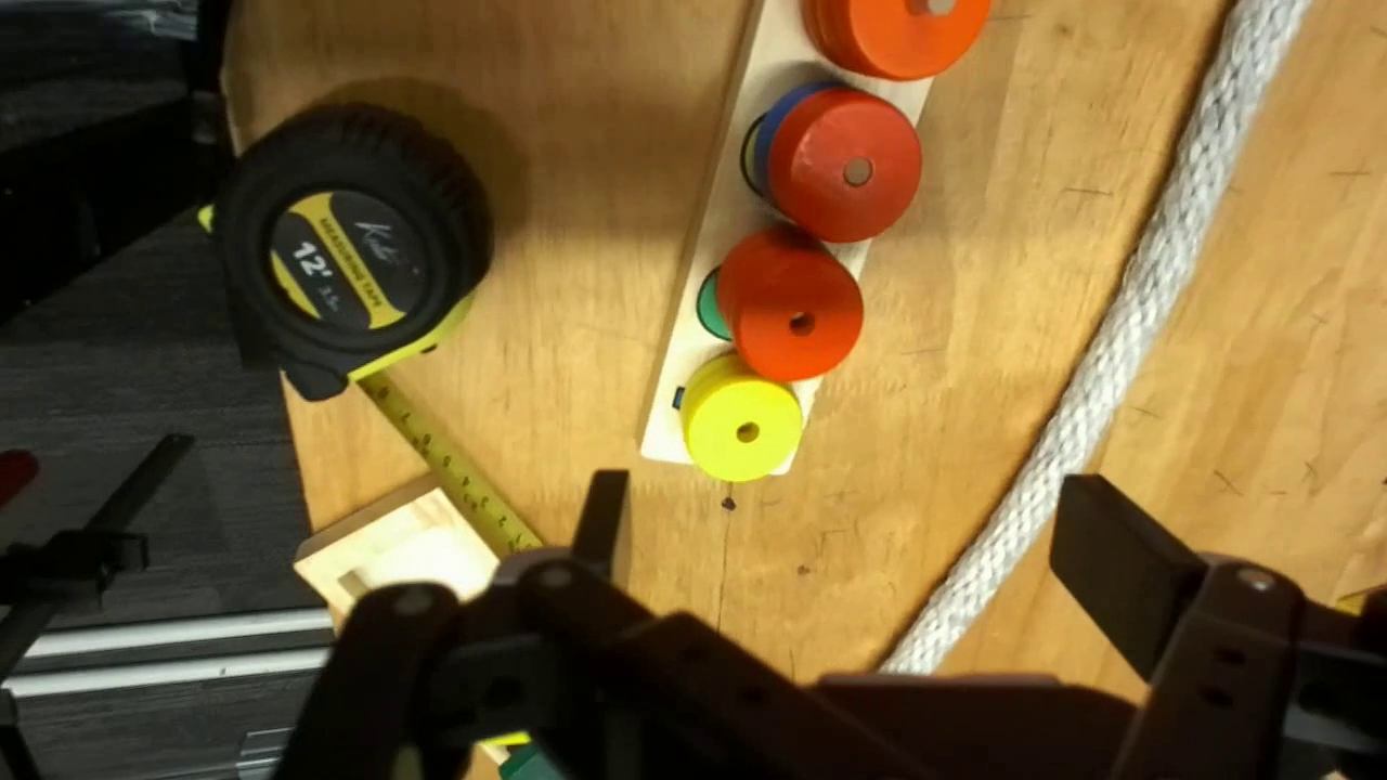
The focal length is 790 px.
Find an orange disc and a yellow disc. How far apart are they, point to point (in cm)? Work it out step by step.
Orange disc: at (845, 147), depth ≈ 20.0 cm
Yellow disc: at (739, 410), depth ≈ 24.1 cm
Offset across the image ≈ 7.1 cm
Depth offset = 24.1 - 20.0 = 4.1 cm
Straight-line distance = √(offset across the image² + depth offset²) = √(7.1² + 4.1²) = 8.2 cm
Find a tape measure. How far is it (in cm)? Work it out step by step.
Location: (349, 215)
Opposite edges: (246, 316), (462, 158)
Size in pixels = √((462 - 246)² + (316 - 158)²) = 268 px
True size ≈ 6.6 cm
Distance = focal length × true size / size in pixels = 790 × 6.6 / 268 = 19.5 cm
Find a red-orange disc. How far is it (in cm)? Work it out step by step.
Location: (893, 39)
Opposite edges: (814, 40), (975, 40)
Size in pixels = 975 - 814 = 161 px
True size ≈ 4.0 cm
Distance = focal length × true size / size in pixels = 790 × 4.0 / 161 = 19.6 cm
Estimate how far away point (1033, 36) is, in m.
0.235
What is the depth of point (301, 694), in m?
1.344
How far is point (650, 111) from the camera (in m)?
0.222
